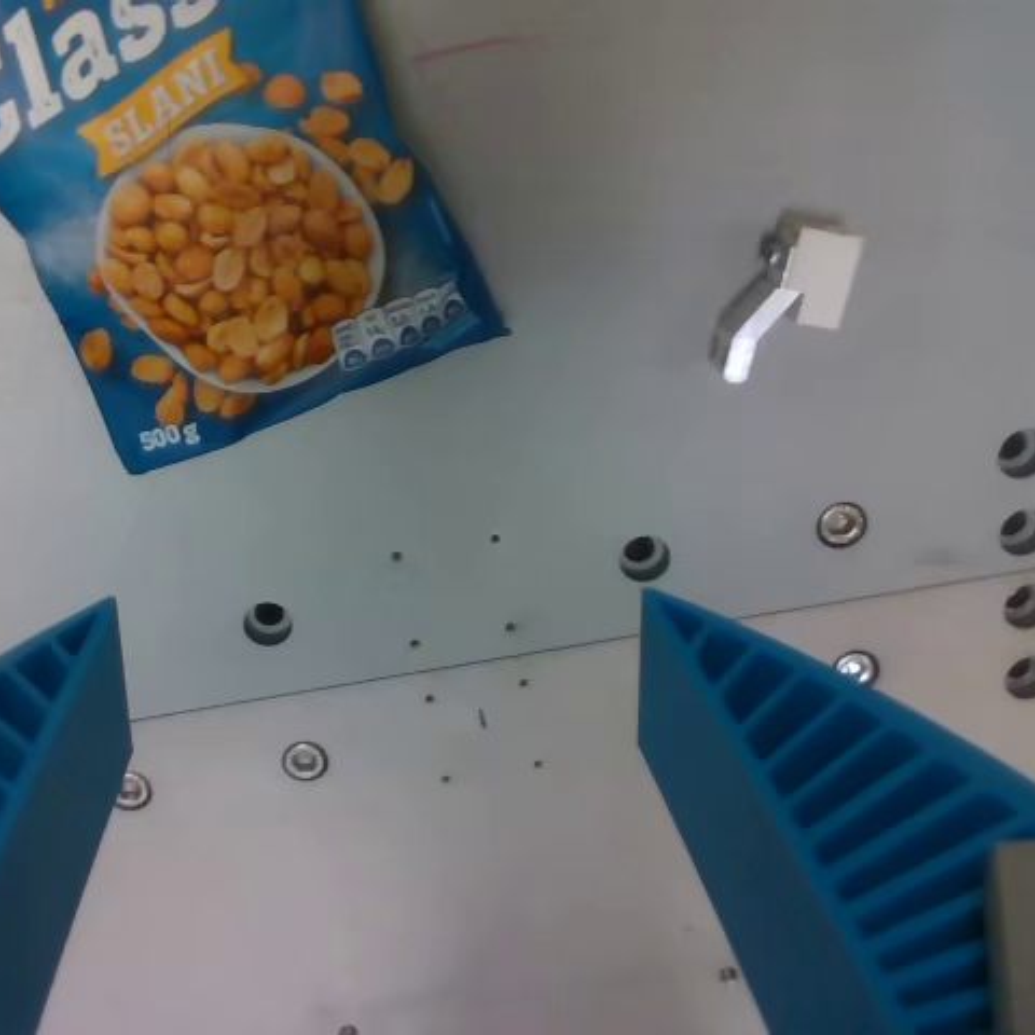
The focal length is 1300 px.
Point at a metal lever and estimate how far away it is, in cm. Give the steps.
Location: (805, 281)
Edge pixels: (750, 282), (826, 328)
Apparent span = √((826 − 750)² + (328 − 282)²) = 89 px
True span ≈ 2.8 cm
Distance = focal length × true span / apparent span = 1300 × 2.8 / 89 = 40.9 cm
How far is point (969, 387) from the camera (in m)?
0.45
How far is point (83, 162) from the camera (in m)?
0.39
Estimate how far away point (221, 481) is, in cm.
45.6
